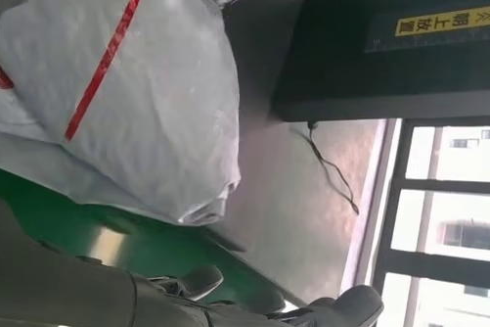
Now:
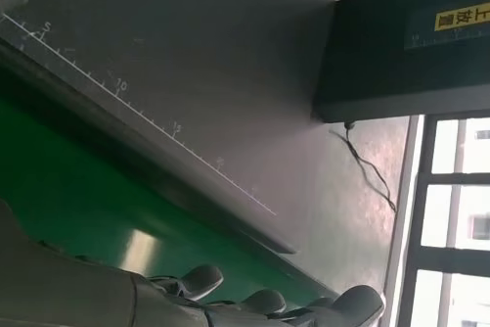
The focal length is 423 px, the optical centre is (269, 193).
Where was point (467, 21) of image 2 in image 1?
[426, 28]
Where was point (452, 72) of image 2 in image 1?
[408, 79]
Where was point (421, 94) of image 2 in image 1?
[377, 99]
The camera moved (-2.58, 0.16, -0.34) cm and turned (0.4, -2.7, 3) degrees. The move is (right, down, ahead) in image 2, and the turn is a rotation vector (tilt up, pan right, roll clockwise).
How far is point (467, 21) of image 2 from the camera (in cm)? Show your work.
Same point in image 1: (426, 28)
Lens distortion: small
Without the rotation = (426, 28) rotated by (-0.4, 2.7, -3) degrees = (440, 20)
Shift in x = 440 − 467 = -27 px
Pixels from centre = 440 − 269 = 171 px
Depth = (focal length × move right − pixels from centre × move ahead) / shift = (423 × (-2.58) − 171 × (-0.34)) / (-27) = (-1091.34 − (-58.14)) / (-27) = -1033.2 / (-27) = 38.3 cm
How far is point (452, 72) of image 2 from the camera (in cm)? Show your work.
Same point in image 1: (408, 79)
Lens distortion: small
Without the rotation = (408, 79) rotated by (-0.4, 2.7, -3) degrees = (424, 73)
Shift in x = 424 − 452 = -28 px
Pixels from centre = 424 − 269 = 155 px
Depth = (focal length × move right − pixels from centre × move ahead) / shift = (423 × (-2.58) − 155 × (-0.34)) / (-28) = (-1091.34 − (-52.7)) / (-28) = -1038.64 / (-28) = 37.1 cm
